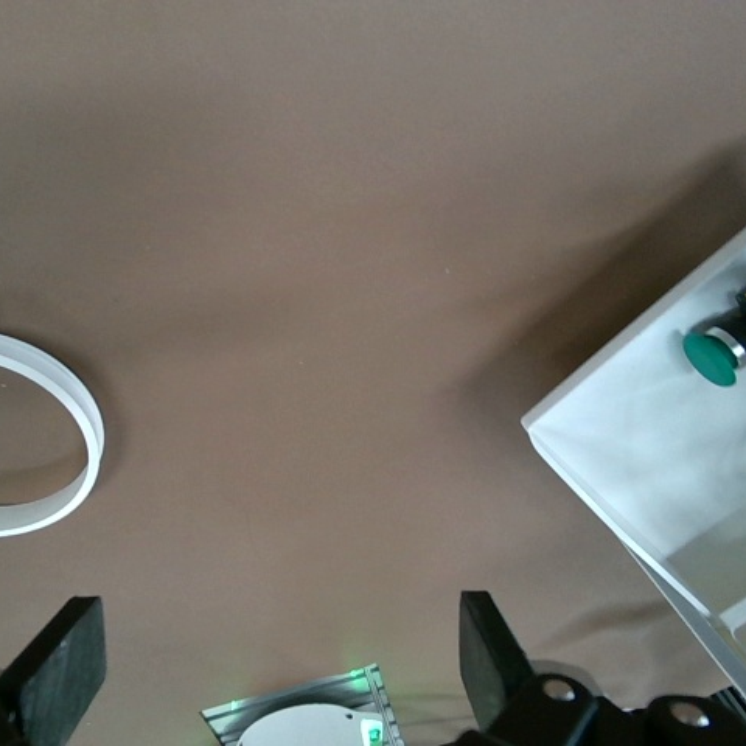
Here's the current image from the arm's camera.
Input: How far does the drawer lie from the point of view of this shot?
Output: 44.6 cm
Input: How long is the green cap from one end to the other?
Output: 3.9 cm
Input: Judging by the image, how wide do you think the green cap is?
Output: 2.2 cm
Input: depth of the green cap
Output: 35.4 cm
